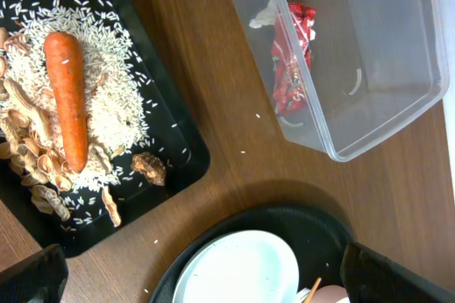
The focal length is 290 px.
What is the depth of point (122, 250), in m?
0.333
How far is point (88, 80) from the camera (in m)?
0.279
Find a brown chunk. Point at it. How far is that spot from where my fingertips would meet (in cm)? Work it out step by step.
Where the fingertips would meet: at (204, 258), depth ≈ 9.5 cm
Brown chunk: at (148, 165), depth ≈ 30.7 cm
Ahead = object depth - fingertip depth = 30.7 - 9.5 = 21.2 cm
Right of the fingertips ≈ -6.2 cm
Down from the fingertips ≈ -2.5 cm
Distance = sqrt(ahead^2 + right^2 + down^2) = sqrt(21.2^2 + (-6.2)^2 + (-2.5)^2) = 22.2 cm
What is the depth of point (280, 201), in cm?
39.8
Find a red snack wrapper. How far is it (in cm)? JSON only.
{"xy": [288, 93], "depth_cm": 31.1}
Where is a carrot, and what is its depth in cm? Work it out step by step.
Position in the image: (62, 47)
Edges: (59, 33), (84, 166)
Size in pixels = sqrt((84 - 59)^2 + (166 - 33)^2) = 135 px
Real size ≈ 12.4 cm
Depth = focal length * real size / size in pixels = 290 * 12.4 / 135 = 26.6 cm
